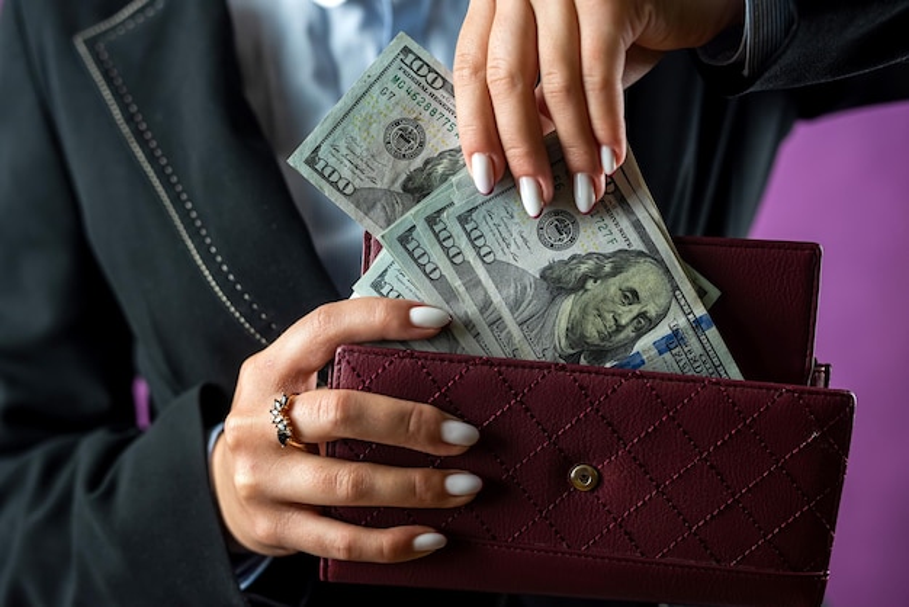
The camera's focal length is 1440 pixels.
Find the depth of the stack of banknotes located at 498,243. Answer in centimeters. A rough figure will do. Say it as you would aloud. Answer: Fifty-five centimetres.
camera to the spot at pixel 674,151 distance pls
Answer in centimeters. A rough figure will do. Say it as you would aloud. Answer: Seventy-three centimetres.
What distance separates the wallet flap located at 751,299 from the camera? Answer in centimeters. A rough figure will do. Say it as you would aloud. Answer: Fifty-six centimetres.
